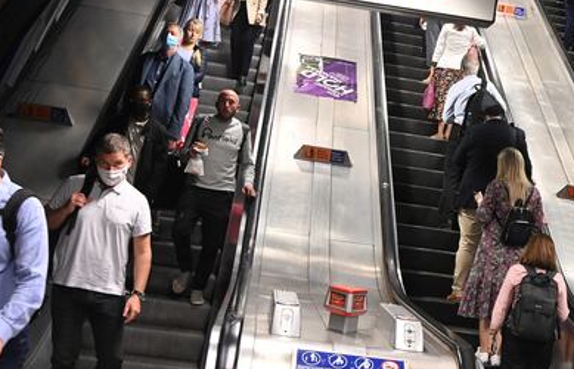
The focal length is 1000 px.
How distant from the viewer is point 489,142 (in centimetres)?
920

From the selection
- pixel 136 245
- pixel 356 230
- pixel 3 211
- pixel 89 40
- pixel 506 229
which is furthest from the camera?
pixel 89 40

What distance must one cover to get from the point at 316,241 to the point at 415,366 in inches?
152

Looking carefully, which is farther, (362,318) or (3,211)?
(362,318)

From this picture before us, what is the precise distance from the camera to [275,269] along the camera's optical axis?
8382 mm

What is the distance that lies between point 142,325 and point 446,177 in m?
3.42

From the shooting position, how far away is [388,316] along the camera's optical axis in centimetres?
641

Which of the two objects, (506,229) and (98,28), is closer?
(506,229)

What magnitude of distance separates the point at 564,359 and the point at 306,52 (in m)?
6.86

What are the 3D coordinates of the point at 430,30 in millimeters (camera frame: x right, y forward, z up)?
(2176, 15131, 2348)

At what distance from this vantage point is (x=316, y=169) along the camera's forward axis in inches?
421

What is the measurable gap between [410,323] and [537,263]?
6.10 feet

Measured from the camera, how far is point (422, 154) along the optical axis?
11.8 metres

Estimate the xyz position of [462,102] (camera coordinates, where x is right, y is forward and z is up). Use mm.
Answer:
(1908, 10761, 894)

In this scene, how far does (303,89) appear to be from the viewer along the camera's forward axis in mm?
12615

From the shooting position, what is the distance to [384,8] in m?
7.79

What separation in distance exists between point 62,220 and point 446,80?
23.7ft

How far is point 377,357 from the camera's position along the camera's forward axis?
17.3ft

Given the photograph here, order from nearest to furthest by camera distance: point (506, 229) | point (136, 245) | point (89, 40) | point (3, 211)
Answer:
point (3, 211) < point (136, 245) < point (506, 229) < point (89, 40)

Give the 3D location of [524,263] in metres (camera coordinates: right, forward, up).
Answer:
(1.71, 7.04, -0.57)

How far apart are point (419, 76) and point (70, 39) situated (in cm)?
516

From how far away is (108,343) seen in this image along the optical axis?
244 inches
